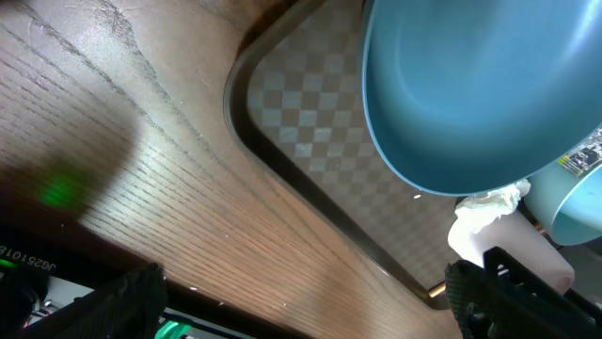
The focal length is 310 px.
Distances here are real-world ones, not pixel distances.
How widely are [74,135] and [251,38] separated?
121mm

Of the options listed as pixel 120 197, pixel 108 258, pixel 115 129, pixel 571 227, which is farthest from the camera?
pixel 571 227

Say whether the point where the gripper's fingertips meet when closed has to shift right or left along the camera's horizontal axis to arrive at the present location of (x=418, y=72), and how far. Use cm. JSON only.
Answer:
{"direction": "right", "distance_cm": 7.9}

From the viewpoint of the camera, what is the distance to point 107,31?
15.7cm

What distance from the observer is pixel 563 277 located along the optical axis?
25.0cm

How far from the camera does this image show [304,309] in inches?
13.39

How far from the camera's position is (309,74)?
7.64 inches

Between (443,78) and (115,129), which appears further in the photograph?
(443,78)

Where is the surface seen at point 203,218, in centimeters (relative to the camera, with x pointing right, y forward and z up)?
(-7.8, 23.8, -3.8)

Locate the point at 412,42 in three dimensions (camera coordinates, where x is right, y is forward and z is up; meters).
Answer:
(0.070, 0.196, 0.082)

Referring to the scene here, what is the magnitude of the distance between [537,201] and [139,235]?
0.349 m

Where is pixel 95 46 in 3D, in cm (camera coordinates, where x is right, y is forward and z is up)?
(-11.0, 15.9, 6.5)

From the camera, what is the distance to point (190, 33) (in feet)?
0.545

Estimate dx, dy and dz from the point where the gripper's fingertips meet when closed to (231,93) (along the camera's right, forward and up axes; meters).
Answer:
(-0.042, 0.089, 0.080)

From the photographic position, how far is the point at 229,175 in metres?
0.222

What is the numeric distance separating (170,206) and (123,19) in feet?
0.411

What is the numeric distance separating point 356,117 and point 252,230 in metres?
0.125

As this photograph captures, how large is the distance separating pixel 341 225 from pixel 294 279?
0.081 m

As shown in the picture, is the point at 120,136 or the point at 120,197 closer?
the point at 120,136

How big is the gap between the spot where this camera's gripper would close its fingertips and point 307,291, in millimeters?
245

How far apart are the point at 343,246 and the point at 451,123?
0.477ft

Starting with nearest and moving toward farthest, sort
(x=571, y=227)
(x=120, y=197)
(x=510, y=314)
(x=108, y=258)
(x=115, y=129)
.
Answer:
(x=510, y=314) → (x=115, y=129) → (x=120, y=197) → (x=108, y=258) → (x=571, y=227)

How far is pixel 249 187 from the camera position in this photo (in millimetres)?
231

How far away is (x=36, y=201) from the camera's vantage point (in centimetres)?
19.9

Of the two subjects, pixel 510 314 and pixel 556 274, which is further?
pixel 556 274

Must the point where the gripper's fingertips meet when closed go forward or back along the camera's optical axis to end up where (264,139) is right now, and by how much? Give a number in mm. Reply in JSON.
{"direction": "forward", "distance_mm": 116}

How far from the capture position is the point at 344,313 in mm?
364
